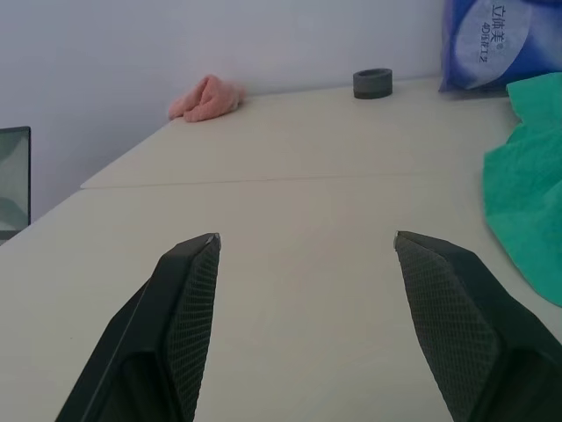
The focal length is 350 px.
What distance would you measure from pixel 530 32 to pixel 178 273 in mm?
529

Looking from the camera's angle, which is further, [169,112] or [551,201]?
[169,112]

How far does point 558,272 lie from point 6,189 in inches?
33.17

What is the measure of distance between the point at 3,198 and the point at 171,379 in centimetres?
80.3

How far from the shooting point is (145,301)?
2.61 inches

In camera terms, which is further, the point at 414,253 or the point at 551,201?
the point at 551,201

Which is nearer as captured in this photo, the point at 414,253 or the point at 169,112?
the point at 414,253

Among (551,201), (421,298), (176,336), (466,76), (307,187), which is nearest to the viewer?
(176,336)

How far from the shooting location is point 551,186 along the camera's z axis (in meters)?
0.238

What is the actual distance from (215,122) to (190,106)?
0.254 ft

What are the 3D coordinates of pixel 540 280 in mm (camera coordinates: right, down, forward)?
(137, 35, 180)

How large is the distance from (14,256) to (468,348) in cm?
37.4

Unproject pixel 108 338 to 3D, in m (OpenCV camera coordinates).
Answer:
(-0.032, 0.023, 0.063)

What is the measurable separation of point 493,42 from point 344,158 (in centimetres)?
26.1

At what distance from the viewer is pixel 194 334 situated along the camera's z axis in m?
0.073

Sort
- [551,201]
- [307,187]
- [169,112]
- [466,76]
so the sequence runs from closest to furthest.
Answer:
[551,201], [307,187], [466,76], [169,112]

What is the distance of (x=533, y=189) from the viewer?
0.243m

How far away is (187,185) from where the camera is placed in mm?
382

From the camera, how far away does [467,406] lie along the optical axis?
0.065m

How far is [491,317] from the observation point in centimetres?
6.1

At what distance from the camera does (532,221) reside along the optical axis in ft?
0.708

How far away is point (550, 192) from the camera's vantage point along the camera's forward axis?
23.1cm

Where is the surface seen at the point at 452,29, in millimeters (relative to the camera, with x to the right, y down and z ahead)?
(222, -239, 442)
